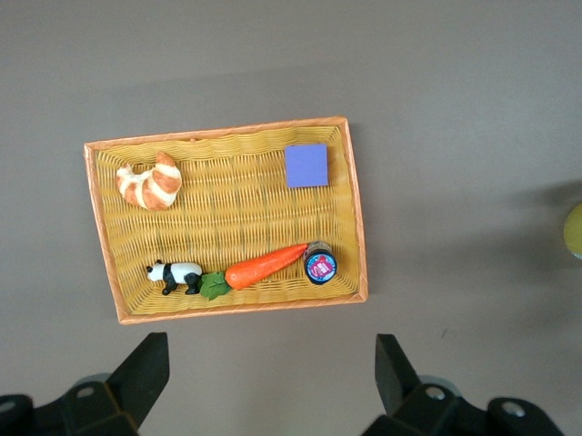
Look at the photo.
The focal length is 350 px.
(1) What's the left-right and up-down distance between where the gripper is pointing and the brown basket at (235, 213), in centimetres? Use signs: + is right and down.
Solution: [-8.8, -4.0]
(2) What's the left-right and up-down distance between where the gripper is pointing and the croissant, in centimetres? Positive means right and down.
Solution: [-20.5, -7.8]
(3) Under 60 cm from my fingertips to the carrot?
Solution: yes
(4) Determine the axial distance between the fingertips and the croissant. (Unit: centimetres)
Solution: 37.7
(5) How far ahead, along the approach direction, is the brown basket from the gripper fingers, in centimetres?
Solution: 42.6
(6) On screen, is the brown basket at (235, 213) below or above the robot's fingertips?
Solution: above
